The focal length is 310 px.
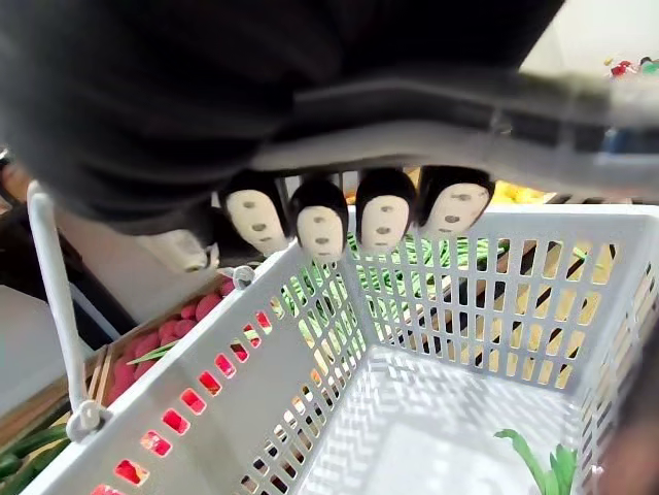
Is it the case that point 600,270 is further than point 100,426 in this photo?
Yes

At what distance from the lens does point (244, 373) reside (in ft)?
0.73

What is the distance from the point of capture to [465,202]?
8.1 centimetres

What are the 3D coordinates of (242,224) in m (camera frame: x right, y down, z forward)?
(-0.022, -0.009, 0.085)

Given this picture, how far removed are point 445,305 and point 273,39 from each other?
28.2cm

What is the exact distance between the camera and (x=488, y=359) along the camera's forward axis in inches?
11.65

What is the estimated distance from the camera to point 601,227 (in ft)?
0.62

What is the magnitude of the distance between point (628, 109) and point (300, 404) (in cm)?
28.1

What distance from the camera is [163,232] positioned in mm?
80

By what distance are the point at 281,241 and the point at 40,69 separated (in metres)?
0.06

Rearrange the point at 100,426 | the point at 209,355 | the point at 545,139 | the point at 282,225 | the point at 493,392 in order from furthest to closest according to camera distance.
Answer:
1. the point at 493,392
2. the point at 209,355
3. the point at 100,426
4. the point at 282,225
5. the point at 545,139

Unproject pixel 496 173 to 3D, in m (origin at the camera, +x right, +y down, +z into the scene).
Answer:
(0.037, -0.018, 0.067)

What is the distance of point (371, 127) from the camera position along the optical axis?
0.06 meters

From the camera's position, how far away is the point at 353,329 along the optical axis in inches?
13.45

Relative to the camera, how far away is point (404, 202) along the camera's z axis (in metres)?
0.08

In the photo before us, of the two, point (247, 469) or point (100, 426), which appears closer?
point (100, 426)

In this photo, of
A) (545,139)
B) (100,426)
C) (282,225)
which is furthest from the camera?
(100,426)

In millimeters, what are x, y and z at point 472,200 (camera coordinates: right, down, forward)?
(39, -15, 81)

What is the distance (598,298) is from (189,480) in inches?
11.14

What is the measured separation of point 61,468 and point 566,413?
1.146 ft

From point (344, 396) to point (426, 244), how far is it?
0.18 metres

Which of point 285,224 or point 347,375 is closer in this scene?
point 285,224

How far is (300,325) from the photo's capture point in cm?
30.2
